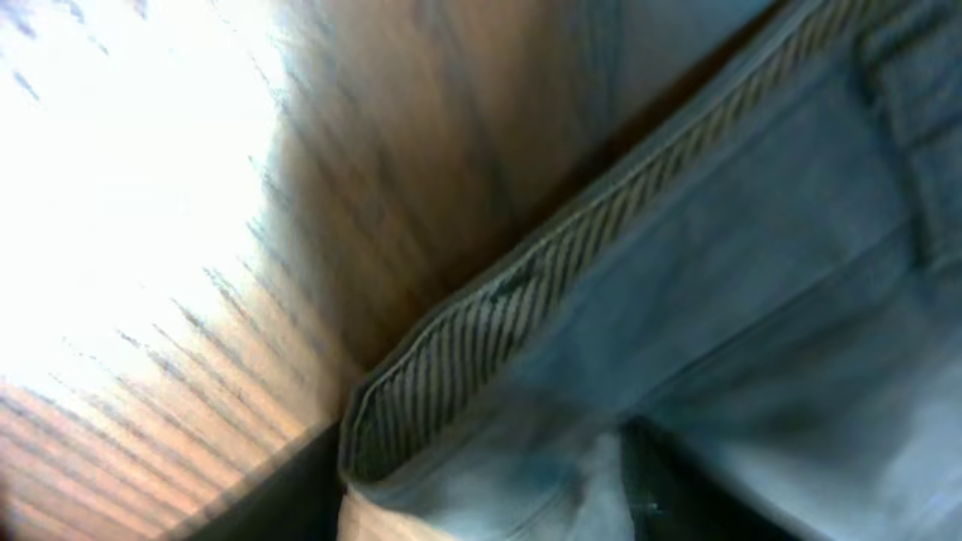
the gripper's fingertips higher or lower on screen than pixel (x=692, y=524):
Higher.
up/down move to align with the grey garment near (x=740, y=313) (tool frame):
2.6 cm up.
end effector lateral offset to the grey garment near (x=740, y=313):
4.8 cm right.
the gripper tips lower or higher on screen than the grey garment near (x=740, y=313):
Lower.
